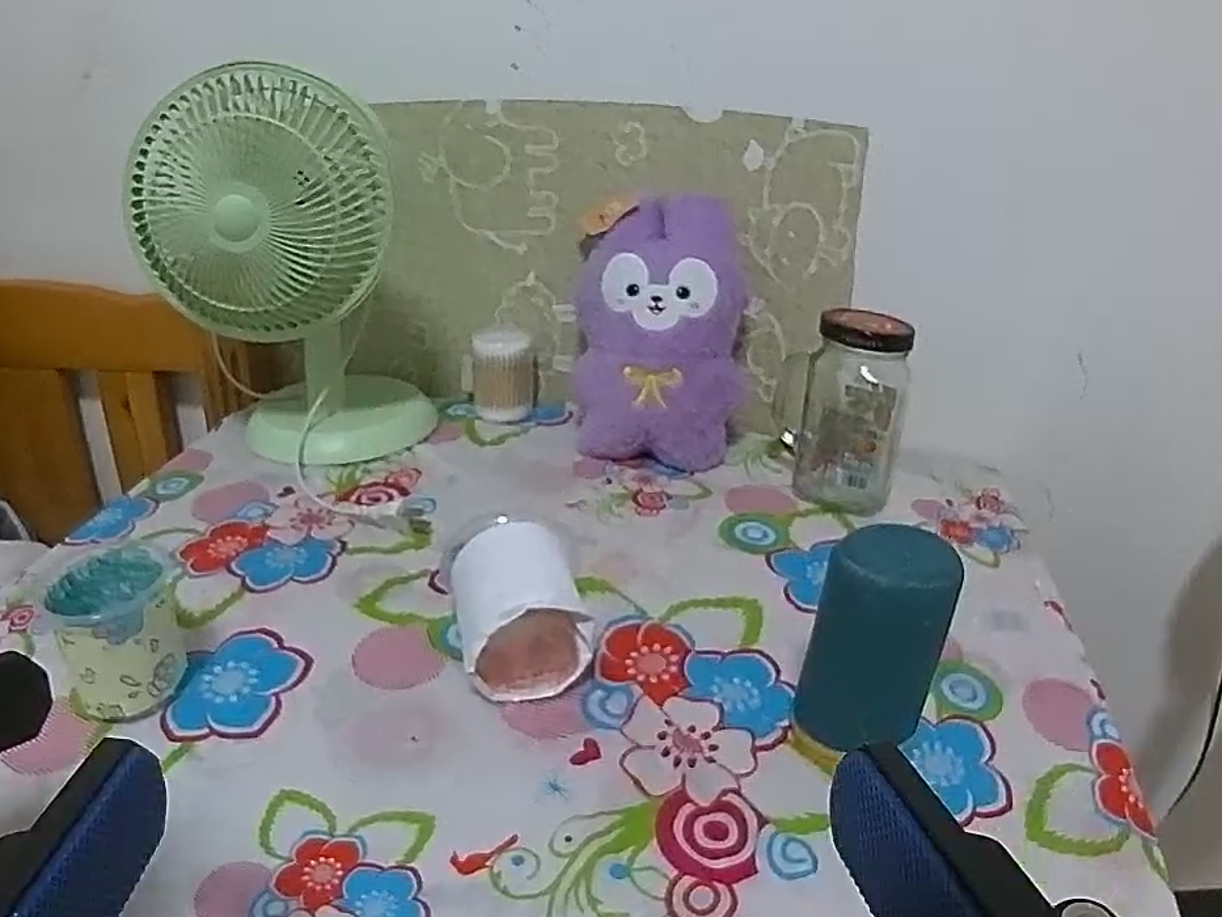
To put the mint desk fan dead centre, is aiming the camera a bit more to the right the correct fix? no
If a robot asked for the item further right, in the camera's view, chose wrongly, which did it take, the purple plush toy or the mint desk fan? the mint desk fan
